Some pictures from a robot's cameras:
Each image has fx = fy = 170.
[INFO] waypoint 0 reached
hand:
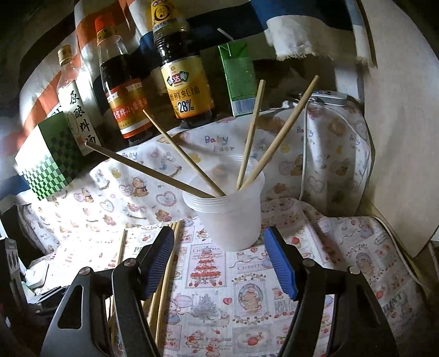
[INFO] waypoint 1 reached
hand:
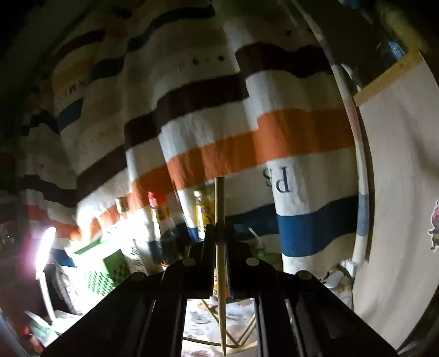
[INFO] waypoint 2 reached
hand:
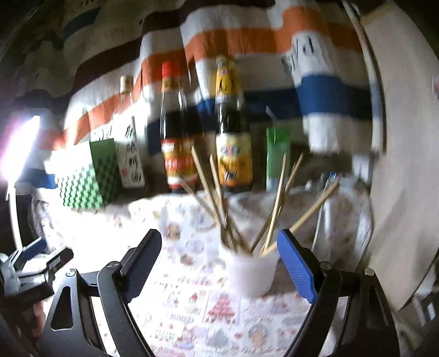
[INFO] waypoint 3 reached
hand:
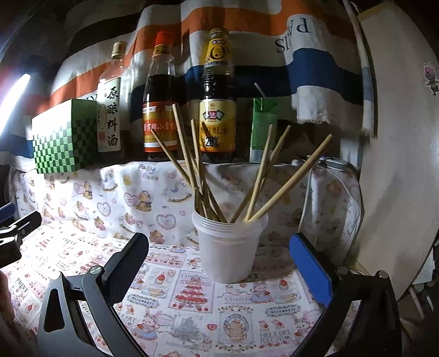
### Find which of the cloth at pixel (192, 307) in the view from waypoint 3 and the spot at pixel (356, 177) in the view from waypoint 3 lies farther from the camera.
spot at pixel (356, 177) in the view from waypoint 3

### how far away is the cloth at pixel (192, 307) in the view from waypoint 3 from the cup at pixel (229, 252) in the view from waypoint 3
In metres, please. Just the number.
0.086

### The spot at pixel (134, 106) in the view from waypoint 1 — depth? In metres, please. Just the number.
0.324

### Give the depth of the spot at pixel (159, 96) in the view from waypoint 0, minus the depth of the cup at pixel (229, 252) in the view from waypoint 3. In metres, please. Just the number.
0.051

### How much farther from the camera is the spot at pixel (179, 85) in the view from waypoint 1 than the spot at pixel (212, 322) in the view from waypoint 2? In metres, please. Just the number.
0.091

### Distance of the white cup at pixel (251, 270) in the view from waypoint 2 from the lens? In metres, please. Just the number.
0.201

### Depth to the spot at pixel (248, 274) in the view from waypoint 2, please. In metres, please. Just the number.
0.206

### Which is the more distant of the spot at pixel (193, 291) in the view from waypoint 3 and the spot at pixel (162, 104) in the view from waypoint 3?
spot at pixel (162, 104) in the view from waypoint 3

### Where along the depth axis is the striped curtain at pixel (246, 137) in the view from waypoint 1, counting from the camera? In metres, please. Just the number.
0.298

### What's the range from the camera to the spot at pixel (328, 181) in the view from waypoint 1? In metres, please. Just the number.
0.209

